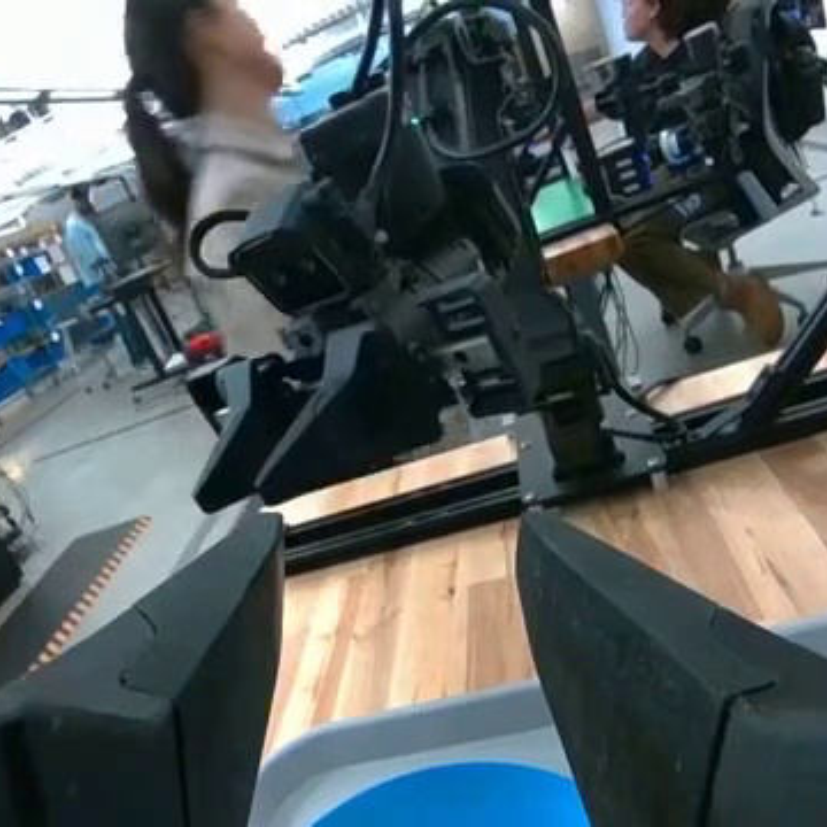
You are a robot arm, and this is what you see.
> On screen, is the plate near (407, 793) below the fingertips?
Yes
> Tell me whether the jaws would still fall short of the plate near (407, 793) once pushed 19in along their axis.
No
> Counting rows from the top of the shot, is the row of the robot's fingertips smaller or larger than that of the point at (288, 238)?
Larger
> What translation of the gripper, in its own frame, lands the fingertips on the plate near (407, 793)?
Right 1.1in; down 11.9in; forward 9.5in
